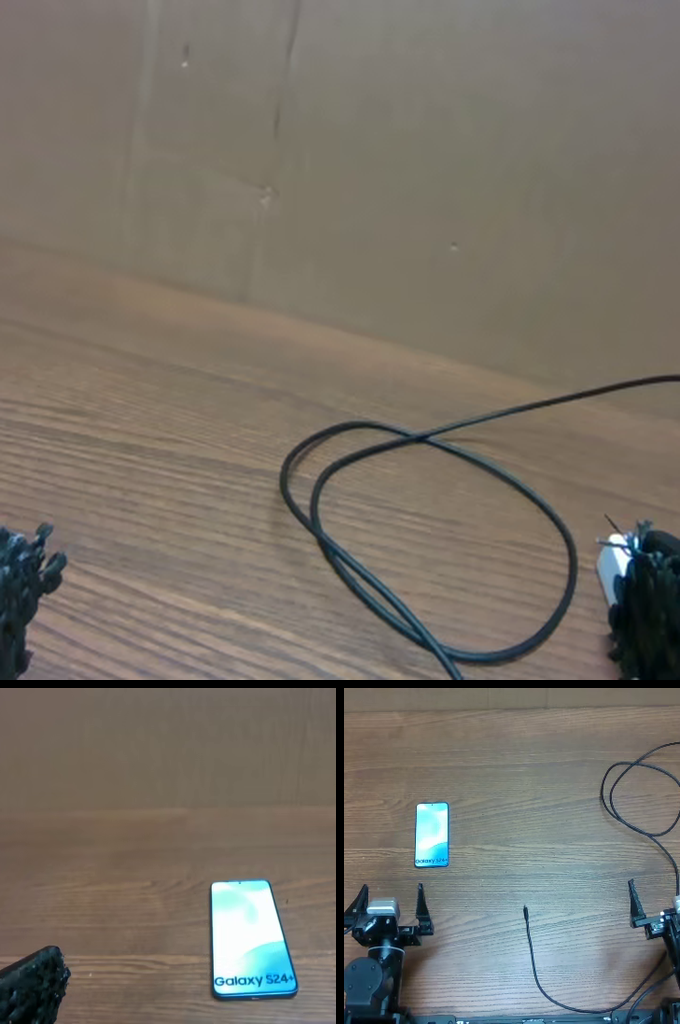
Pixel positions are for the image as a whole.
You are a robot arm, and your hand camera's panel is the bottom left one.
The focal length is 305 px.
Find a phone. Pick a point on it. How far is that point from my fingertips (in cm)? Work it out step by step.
Where the fingertips would meet: pixel (211, 963), depth ≈ 9.5 cm
Phone: pixel (252, 939), depth ≈ 30.5 cm
Ahead = object depth − fingertip depth = 30.5 − 9.5 = 21.0 cm
Right of the fingertips ≈ 3.9 cm
Down from the fingertips ≈ 5.0 cm
Distance = √(ahead² + right² + down²) = √(21.0² + 3.9² + 5.0²) = 21.9 cm
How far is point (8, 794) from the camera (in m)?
0.601
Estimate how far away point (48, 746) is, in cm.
55.7
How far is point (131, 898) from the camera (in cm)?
37.7
